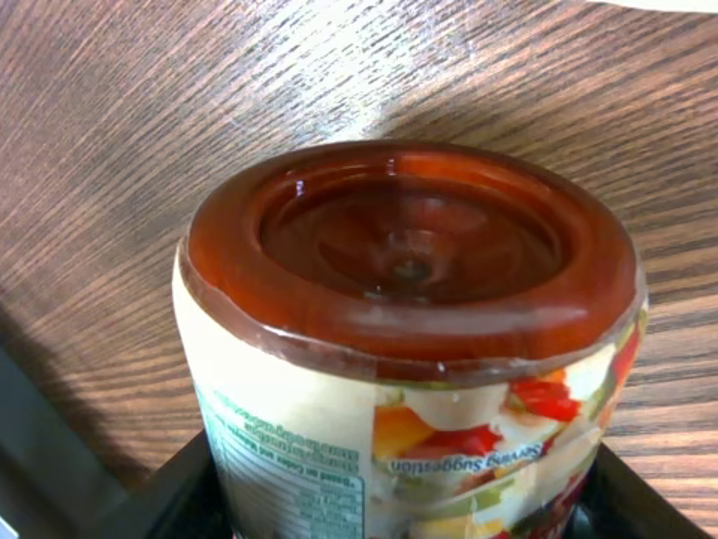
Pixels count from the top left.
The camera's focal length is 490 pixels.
Q: What's the camera's distance to the jar at pixel 406,391?
A: 4.8cm
B: 2.5cm
C: 9.4cm
A: A
Q: please estimate depth for the spot at pixel 409,26
A: 5.0cm
B: 9.1cm
C: 16.5cm
A: B
Q: Is the spot at pixel 72,289 at a shallower depth than the spot at pixel 24,413?
A: Yes
B: No
A: A
